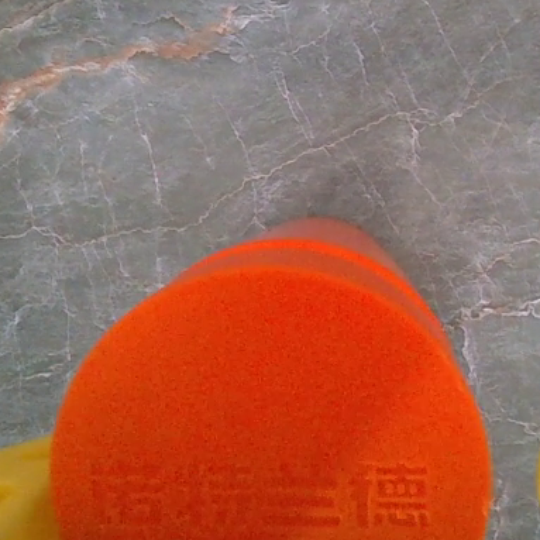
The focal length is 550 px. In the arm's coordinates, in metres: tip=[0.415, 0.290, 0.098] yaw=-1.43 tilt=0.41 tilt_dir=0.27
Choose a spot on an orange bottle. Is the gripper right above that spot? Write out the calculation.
Orange bottle: pixel (272, 427)
Where the gripper would land: (335, 450)
Gap right in the image ≈ -0.006 m
Gap up in the image ≈ 0.015 m
Image right, in the arm's axes = (cos(yaw), sin(yaw)) = (cos(-1.43), sin(-1.43)) = (0.140, -0.990)
Image up, in the arm's axes = (-sin(yaw), cos(yaw)) = (0.990, 0.140)
Move = gap right × image right + gap up × image up = -0.006 × (0.140, -0.990) + 0.015 × (0.990, 0.140) = (0.014, 0.008) m
Target = tip + move = (0.415, 0.290) + (0.014, 0.008) = (0.429, 0.298) m
Distance to move = √(0.014² + 0.008²) = 0.016 m
Lined up (within 0.02 m)? 0.016 < 0.02, so yes
